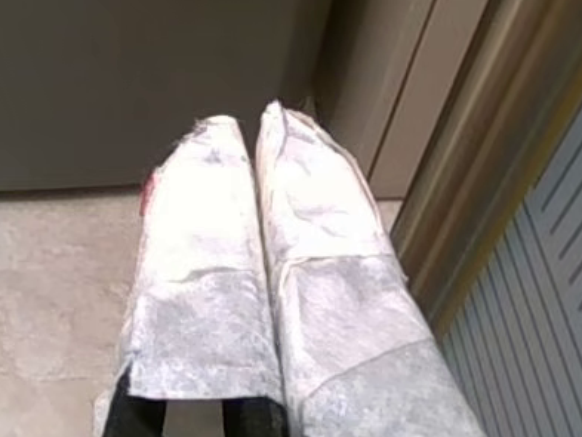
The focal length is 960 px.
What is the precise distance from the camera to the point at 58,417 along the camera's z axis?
0.78 meters

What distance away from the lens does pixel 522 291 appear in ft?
1.40

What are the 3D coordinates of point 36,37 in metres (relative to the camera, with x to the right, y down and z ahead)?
(-0.200, -0.142, 0.727)

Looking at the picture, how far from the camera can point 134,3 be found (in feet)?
2.36

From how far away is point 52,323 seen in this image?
830 mm

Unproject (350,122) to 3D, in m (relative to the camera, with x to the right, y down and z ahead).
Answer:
(0.052, -0.090, 0.897)

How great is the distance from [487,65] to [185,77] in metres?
0.45

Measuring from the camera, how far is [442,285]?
1.567 ft

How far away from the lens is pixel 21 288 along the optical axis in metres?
0.84

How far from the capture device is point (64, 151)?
84.2cm

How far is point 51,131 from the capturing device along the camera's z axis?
0.82 metres

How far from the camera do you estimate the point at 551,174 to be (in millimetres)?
393

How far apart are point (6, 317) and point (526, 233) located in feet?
1.77

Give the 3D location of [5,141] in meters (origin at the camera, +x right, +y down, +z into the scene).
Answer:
(-0.252, -0.068, 0.816)
